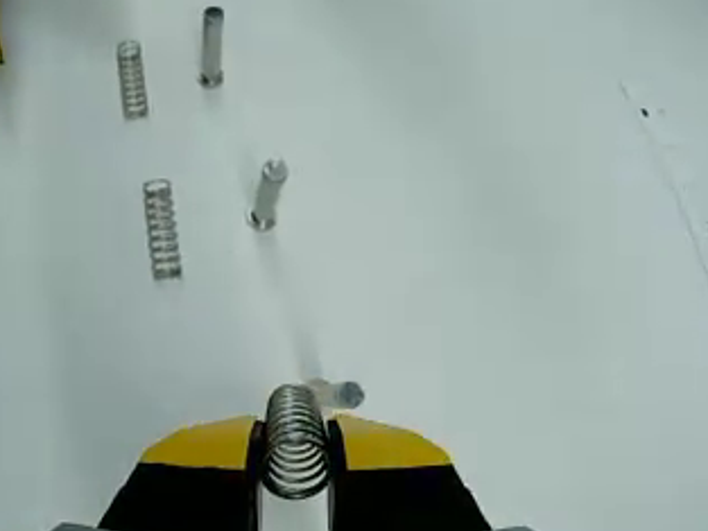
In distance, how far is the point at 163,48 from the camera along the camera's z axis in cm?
27.1

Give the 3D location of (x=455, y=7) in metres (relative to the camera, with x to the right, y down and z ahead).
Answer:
(0.094, -0.215, 0.362)

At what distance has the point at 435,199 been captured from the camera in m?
0.291

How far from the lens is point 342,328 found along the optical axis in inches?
9.83

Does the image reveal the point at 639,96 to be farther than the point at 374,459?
Yes

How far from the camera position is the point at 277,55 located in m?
0.292

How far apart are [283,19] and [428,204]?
16.6cm

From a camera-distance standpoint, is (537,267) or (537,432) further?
(537,267)

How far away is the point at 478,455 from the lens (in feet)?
0.820

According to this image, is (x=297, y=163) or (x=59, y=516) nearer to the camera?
(x=59, y=516)

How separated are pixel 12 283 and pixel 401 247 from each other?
0.708 feet

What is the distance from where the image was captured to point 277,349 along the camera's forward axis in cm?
23.7

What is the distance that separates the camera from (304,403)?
134 millimetres

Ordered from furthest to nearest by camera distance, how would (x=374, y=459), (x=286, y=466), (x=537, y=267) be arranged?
(x=537, y=267) > (x=286, y=466) > (x=374, y=459)

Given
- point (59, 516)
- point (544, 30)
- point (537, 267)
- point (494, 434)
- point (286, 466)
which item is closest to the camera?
point (286, 466)

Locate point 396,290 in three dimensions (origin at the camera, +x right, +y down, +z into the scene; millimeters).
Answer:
(24, 14, 265)

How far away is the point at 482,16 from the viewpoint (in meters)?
0.368

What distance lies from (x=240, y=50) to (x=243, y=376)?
20.5 cm

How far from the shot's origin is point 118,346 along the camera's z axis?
214 mm

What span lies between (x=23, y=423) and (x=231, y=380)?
0.110 m

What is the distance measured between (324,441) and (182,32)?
10.93 inches

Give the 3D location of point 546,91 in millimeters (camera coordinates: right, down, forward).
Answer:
(164, -138, 359)

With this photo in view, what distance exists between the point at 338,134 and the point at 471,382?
16.7cm
